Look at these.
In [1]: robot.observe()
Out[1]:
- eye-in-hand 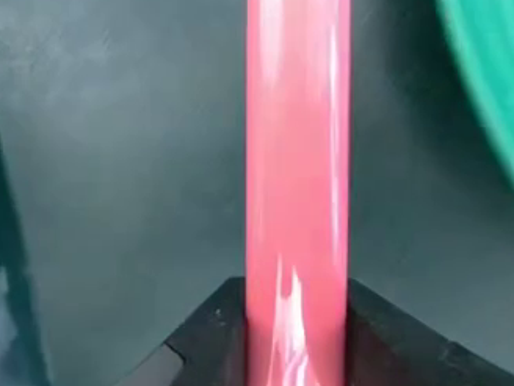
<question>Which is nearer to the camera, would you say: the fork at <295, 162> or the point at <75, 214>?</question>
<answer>The fork at <295, 162></answer>
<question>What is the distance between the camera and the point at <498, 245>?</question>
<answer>5.8 inches</answer>
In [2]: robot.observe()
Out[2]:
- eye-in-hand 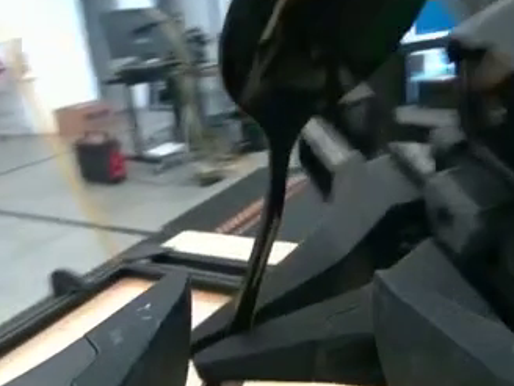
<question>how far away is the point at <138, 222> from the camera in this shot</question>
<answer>135.6 inches</answer>
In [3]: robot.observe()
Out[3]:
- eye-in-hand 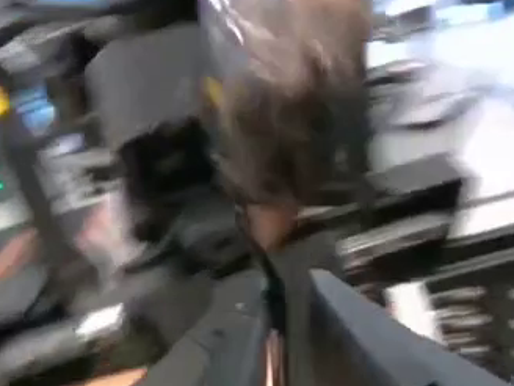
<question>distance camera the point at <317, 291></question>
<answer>3.8 inches</answer>
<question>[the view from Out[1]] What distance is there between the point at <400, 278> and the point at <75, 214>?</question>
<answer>3.9 inches</answer>
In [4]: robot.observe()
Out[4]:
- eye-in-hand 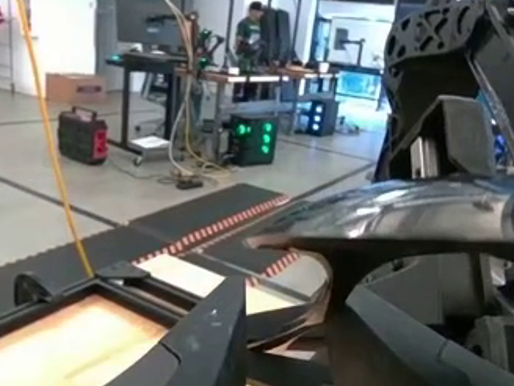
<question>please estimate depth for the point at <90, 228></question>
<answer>118.3 inches</answer>
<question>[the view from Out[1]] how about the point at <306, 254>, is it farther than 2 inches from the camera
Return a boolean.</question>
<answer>True</answer>
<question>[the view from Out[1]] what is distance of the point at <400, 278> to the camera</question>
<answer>6.0 inches</answer>
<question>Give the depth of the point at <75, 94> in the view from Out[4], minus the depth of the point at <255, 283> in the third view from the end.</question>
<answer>204.2 inches</answer>
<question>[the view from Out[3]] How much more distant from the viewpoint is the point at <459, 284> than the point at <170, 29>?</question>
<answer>15.3 inches</answer>
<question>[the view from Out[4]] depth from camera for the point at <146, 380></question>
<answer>2.4 inches</answer>
